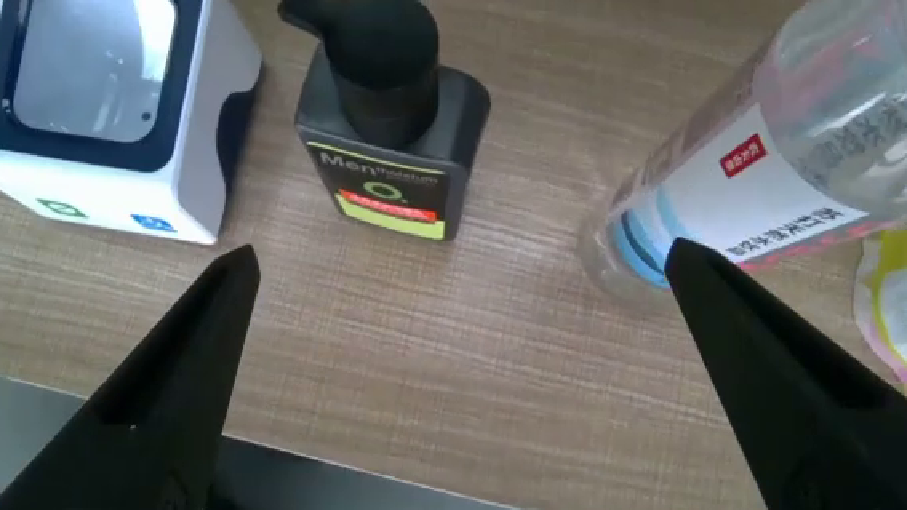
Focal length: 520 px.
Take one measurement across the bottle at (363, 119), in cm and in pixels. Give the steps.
Actual size ≈ 6.4 cm
Endpoints: (296, 119), (485, 119)
Size in pixels = 485 - 296 = 189 px
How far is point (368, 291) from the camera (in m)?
0.265
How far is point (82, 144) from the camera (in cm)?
21.5
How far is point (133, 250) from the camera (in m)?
0.268
